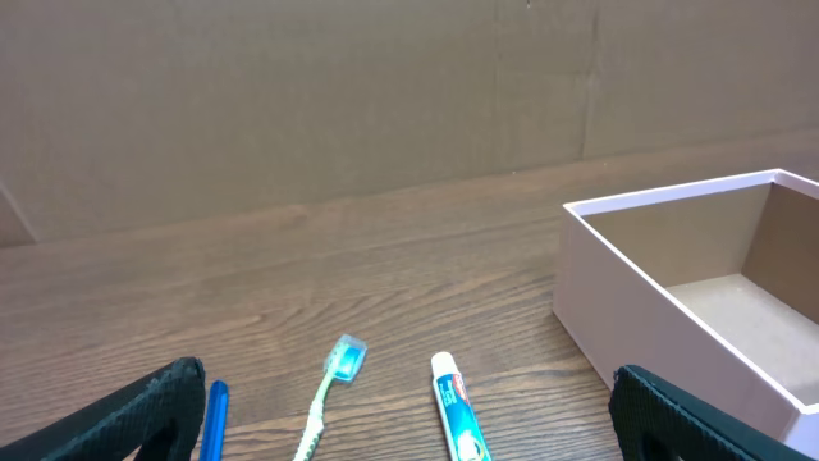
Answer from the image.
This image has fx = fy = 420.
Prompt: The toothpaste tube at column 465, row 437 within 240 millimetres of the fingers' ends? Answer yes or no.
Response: yes

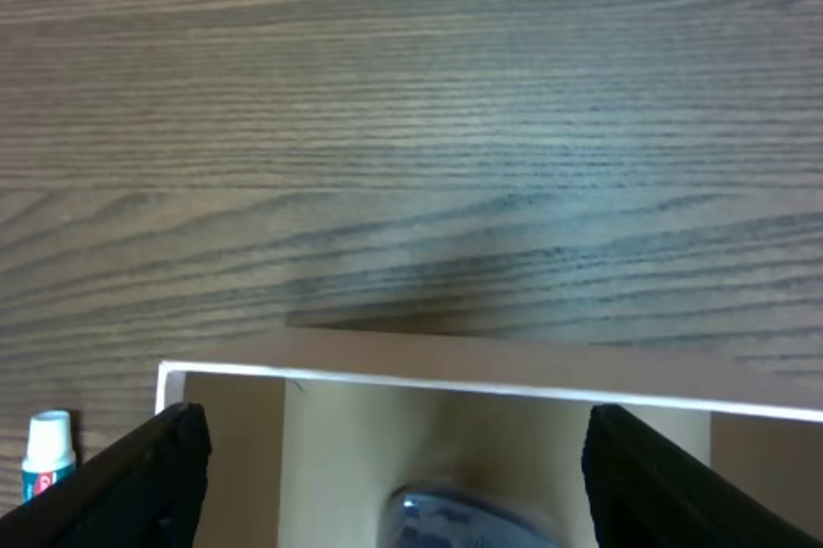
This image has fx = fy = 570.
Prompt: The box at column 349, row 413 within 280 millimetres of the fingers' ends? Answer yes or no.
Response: yes

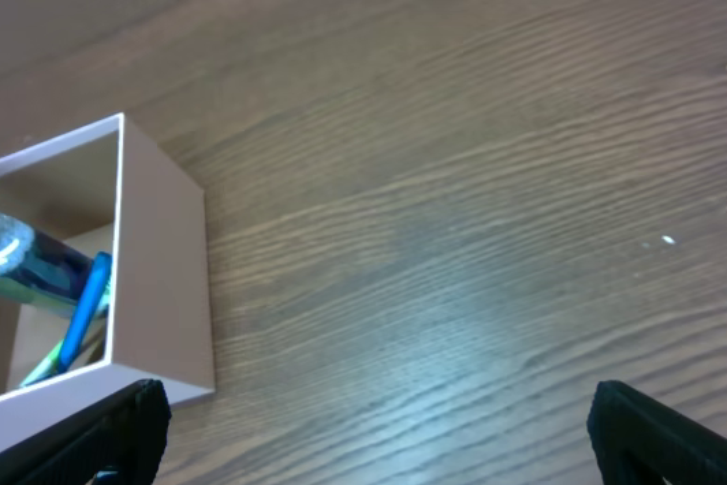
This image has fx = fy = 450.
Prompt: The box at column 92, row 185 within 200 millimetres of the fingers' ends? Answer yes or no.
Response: no

